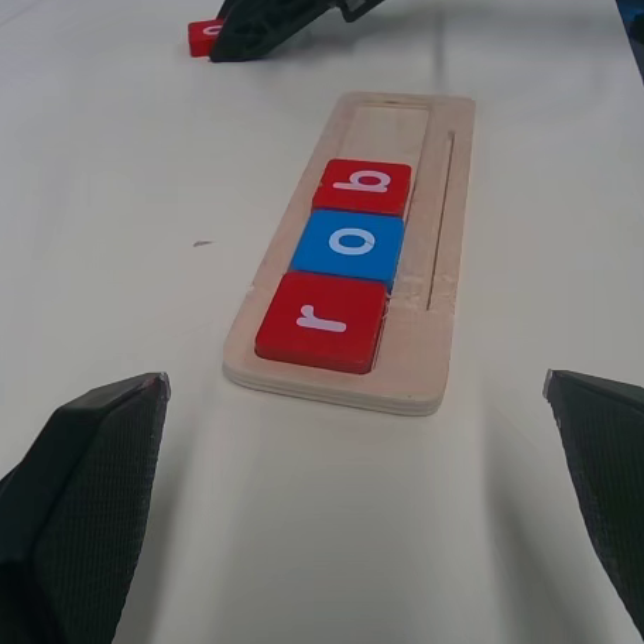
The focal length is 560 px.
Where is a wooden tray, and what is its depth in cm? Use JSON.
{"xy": [421, 132], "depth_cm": 22.9}
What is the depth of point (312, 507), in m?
0.13
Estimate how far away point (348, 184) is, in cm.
19.4
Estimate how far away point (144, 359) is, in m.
0.16
